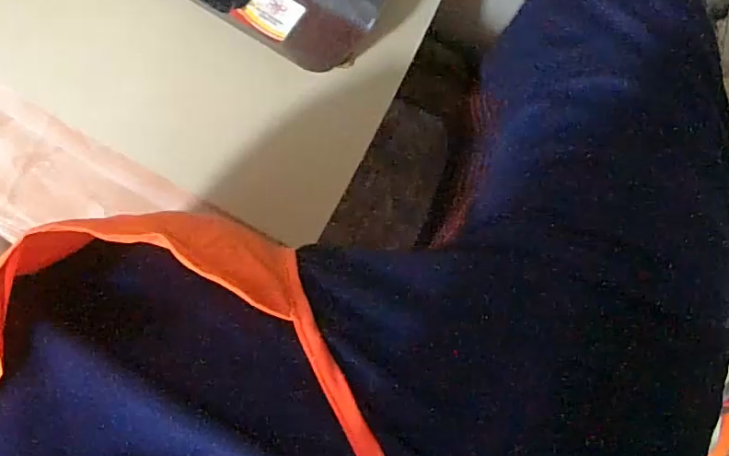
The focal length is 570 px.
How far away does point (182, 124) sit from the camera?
587 mm

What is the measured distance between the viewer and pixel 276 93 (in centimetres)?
61.2

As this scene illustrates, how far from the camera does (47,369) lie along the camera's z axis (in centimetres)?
24.0

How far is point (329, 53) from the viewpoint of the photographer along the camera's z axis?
58.5 cm

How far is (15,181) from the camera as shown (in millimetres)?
544
